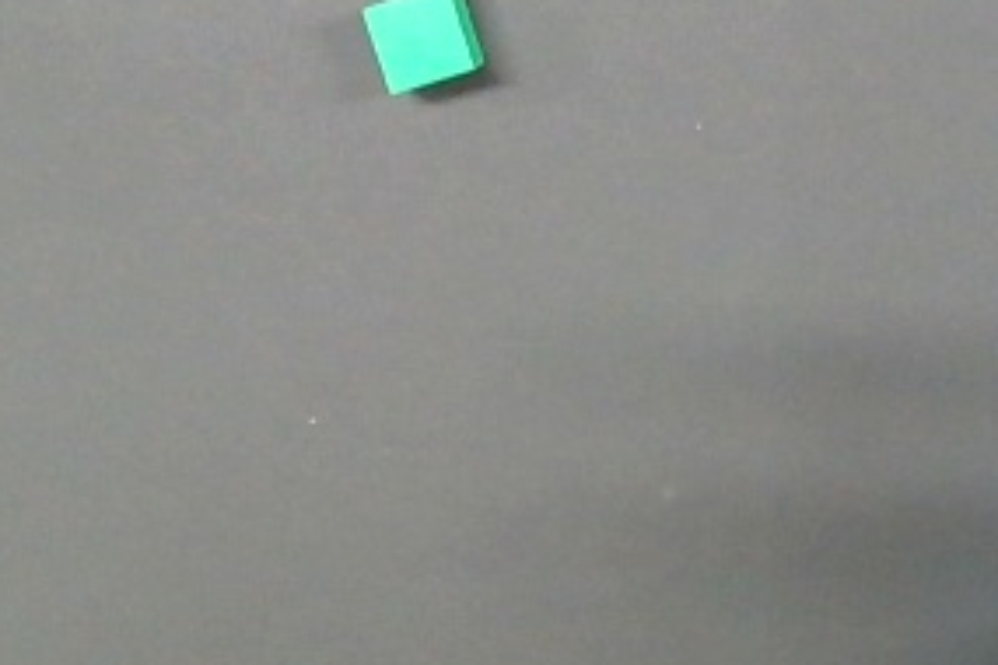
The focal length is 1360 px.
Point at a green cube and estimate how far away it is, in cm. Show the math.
Location: (425, 33)
Endpoints: (375, 55), (475, 21)
Size in the image = √((475 - 375)² + (55 - 21)²) = 106 px
Actual size ≈ 4.1 cm
Depth = focal length · actual size / size in the image = 1360 · 4.1 / 106 = 52.6 cm
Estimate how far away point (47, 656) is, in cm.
62.4
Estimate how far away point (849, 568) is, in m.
0.604
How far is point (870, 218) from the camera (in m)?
0.570
